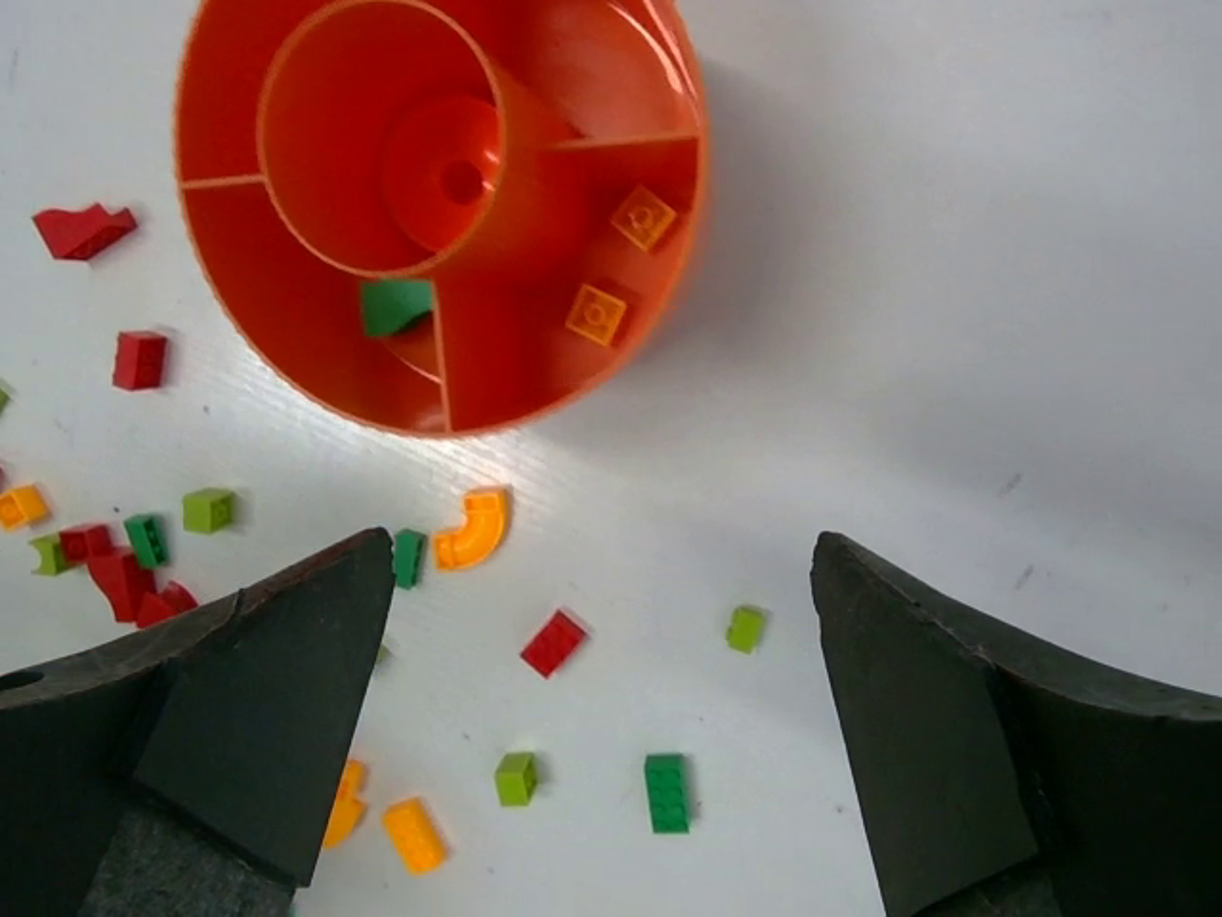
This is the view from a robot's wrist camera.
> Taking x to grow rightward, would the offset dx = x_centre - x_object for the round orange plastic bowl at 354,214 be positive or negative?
positive
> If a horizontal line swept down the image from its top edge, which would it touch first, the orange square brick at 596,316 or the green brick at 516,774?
the orange square brick
